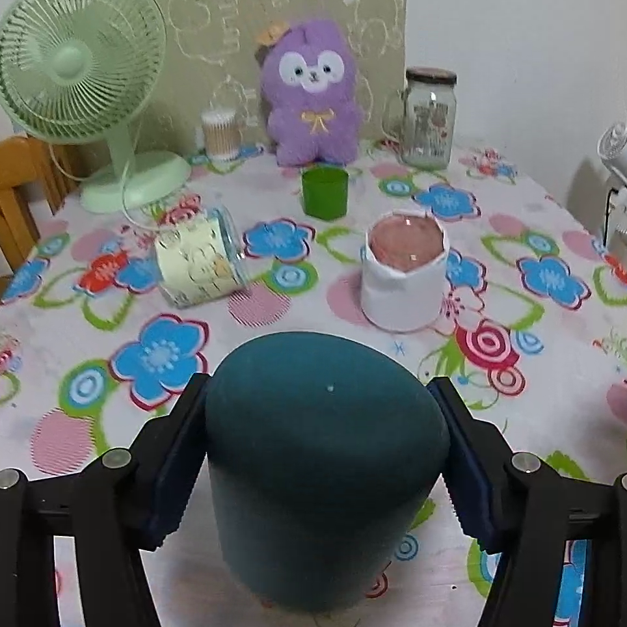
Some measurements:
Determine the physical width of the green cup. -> I'd say 1.9 inches.
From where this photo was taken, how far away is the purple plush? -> Around 20.5 inches.
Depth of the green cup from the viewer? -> It's roughly 16.4 inches from the lens.
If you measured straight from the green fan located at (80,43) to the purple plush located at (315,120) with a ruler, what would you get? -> roughly 12.7 inches
